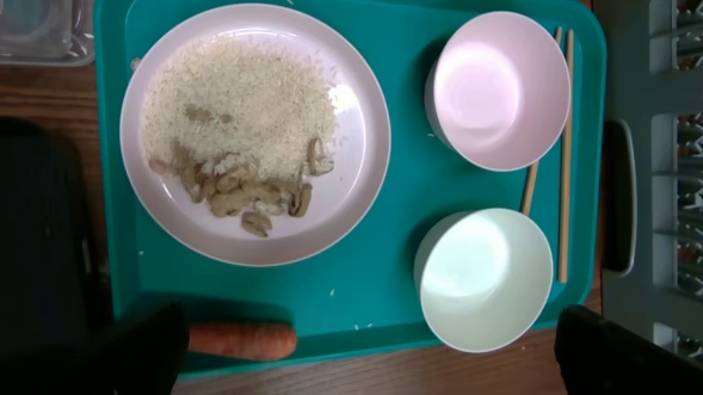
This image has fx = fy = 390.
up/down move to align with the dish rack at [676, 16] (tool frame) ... 57 mm up
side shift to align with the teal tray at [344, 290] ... 24 mm to the left
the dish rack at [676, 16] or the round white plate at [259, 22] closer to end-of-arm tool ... The round white plate
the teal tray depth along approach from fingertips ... 180 mm
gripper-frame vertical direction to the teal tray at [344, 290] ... Down
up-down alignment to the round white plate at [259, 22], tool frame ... 54 mm up
